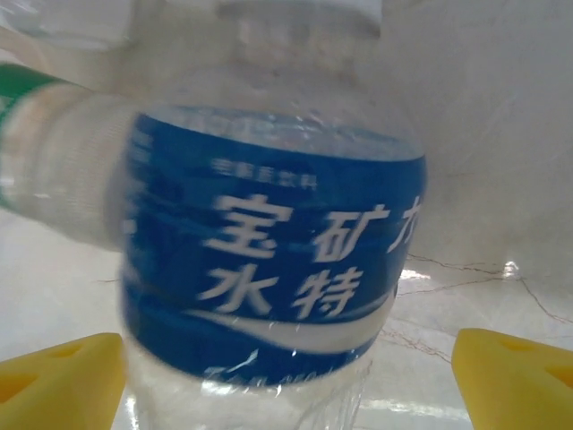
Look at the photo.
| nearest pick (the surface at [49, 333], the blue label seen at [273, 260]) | blue label seen at [273, 260] |
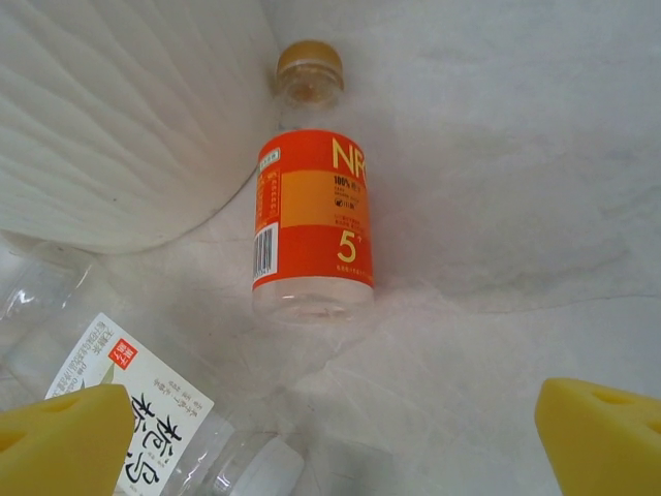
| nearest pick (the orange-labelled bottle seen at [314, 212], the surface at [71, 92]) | surface at [71, 92] |
